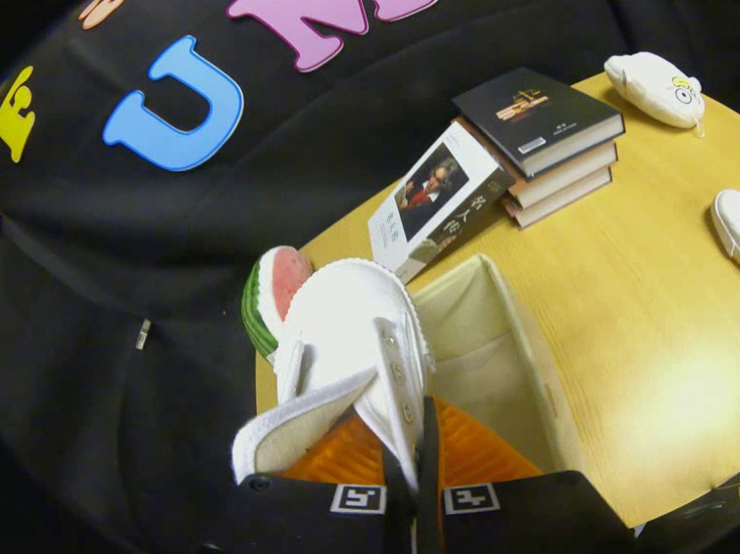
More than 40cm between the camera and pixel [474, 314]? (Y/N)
N
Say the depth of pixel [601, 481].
20.5cm
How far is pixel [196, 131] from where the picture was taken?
57.9cm
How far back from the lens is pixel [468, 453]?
8.8cm
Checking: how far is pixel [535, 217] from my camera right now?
40.6cm
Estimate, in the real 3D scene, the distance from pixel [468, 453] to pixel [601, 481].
30.1cm
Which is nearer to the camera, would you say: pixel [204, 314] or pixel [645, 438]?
pixel [645, 438]
